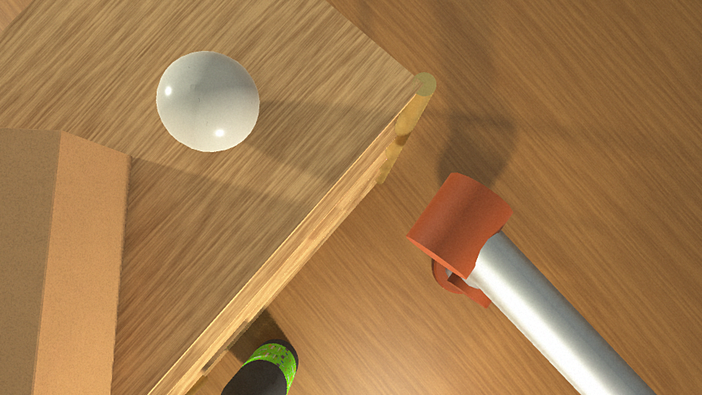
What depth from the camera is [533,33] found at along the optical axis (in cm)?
95.7

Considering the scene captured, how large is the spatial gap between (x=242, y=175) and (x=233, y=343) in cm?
64.4

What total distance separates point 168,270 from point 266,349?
52.8 centimetres

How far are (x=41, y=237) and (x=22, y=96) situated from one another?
0.16m

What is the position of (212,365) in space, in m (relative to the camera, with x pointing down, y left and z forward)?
(0.322, 0.265, 0.895)

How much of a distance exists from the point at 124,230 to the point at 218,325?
0.582ft

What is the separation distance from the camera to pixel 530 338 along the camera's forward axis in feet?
1.55

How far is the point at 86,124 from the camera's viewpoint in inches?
13.77

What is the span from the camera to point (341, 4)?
964 millimetres

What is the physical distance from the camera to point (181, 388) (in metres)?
0.61

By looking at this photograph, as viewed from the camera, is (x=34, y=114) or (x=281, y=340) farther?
(x=281, y=340)

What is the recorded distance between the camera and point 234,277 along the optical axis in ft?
1.11

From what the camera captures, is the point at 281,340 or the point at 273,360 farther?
the point at 281,340

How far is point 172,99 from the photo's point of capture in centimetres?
28.6

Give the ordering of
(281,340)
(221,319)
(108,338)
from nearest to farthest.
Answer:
(108,338)
(221,319)
(281,340)

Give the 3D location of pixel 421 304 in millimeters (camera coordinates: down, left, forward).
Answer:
(209, -137, 911)

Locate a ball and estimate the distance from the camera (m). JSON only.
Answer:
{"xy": [208, 101], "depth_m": 0.285}

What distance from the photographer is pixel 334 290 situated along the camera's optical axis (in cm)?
91.4
